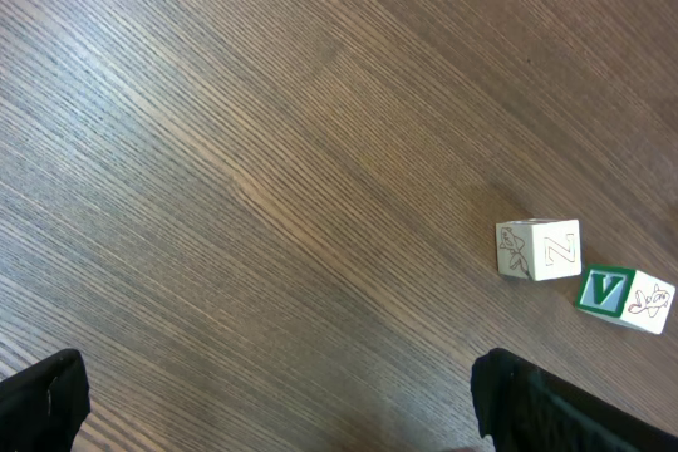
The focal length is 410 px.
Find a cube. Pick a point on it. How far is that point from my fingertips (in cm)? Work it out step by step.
Where the fingertips would meet: pixel (284, 371), depth: about 9.5 cm
Cube: pixel (625, 296), depth: about 22.4 cm
Ahead = object depth - fingertip depth = 22.4 - 9.5 = 12.9 cm
Right of the fingertips: about 18.9 cm
Down from the fingertips: about 0.5 cm
Straight-line distance = sqrt(ahead^2 + right^2 + down^2) = sqrt(12.9^2 + 18.9^2 + 0.5^2) = 22.9 cm
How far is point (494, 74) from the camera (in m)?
0.240
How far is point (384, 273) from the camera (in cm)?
22.8
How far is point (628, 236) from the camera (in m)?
0.262
